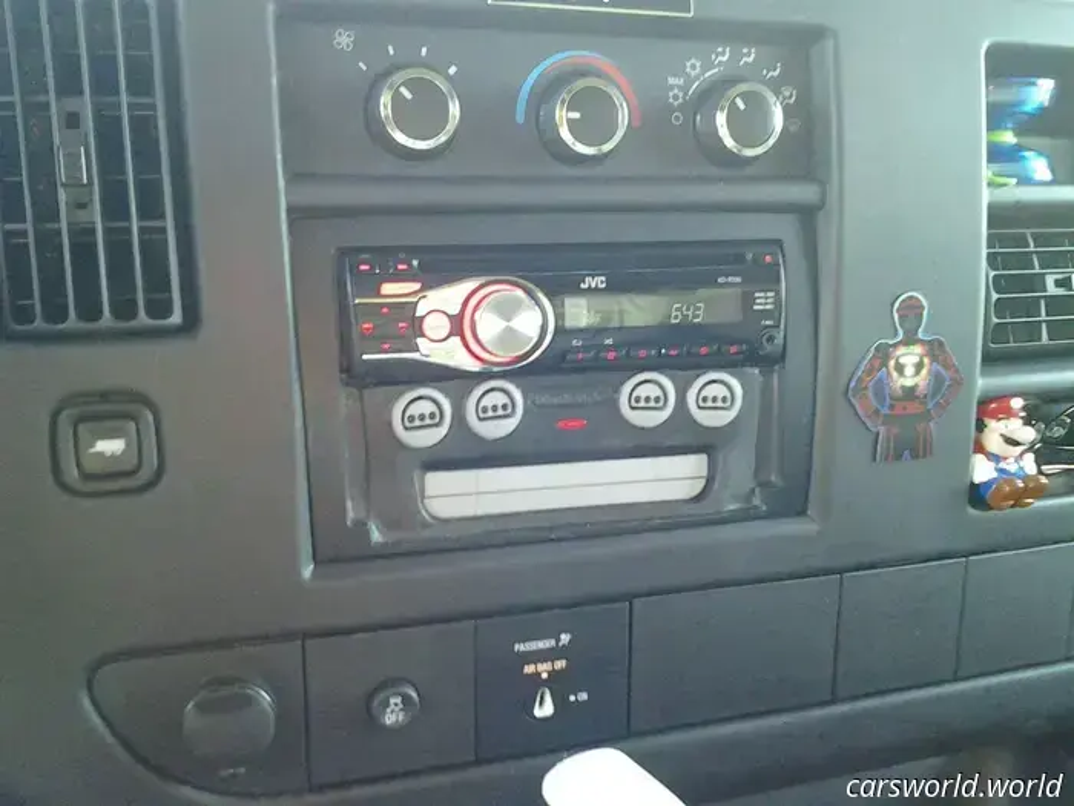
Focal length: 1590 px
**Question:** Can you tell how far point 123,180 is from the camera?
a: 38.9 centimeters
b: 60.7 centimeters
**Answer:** b

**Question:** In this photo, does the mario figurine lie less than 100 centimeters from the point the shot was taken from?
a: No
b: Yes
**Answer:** b

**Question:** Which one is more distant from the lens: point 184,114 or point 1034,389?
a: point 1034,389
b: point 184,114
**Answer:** a

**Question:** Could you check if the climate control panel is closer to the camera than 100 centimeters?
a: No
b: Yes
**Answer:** b

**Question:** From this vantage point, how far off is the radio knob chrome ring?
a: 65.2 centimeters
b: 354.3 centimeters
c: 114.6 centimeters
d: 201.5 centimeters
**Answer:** a

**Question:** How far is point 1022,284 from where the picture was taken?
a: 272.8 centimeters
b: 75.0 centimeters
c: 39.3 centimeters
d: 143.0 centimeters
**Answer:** b

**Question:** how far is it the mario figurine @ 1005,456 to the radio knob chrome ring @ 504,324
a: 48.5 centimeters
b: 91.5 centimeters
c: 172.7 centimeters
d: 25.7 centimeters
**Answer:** d

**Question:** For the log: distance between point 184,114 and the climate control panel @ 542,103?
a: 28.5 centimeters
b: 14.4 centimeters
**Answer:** b

